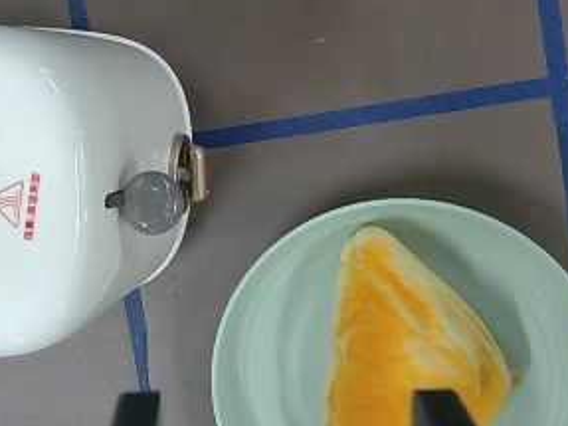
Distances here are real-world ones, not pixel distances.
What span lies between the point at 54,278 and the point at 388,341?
7.15 inches

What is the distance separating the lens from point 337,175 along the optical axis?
487 millimetres

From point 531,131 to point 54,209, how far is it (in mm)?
253

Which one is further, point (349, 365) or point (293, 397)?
point (293, 397)

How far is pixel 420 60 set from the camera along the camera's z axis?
1.540 feet

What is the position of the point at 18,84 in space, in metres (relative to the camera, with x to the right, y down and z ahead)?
(-0.096, -0.046, 0.326)

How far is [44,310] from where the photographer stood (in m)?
0.341

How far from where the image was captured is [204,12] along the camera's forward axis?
1.563ft

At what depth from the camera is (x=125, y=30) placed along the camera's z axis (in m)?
0.483

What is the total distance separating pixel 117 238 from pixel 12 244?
0.135ft

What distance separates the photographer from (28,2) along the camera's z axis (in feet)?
1.594

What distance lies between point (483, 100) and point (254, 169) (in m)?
0.123

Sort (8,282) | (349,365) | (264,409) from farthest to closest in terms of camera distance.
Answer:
(264,409) > (349,365) > (8,282)

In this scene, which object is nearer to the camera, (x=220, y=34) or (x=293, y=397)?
(x=220, y=34)

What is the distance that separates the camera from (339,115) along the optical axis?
48.0cm

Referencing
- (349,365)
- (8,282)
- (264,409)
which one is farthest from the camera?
(264,409)

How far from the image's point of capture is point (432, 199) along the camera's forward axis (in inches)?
19.05

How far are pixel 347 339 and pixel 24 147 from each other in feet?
0.660

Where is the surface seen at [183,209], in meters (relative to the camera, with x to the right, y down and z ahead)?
(-0.039, -0.001, 0.352)

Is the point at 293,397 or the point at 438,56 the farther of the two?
the point at 293,397

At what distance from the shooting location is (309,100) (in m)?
0.480

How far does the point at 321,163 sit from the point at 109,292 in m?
0.159

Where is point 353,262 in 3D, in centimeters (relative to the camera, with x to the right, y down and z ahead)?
(3.4, 2.4, 46.5)
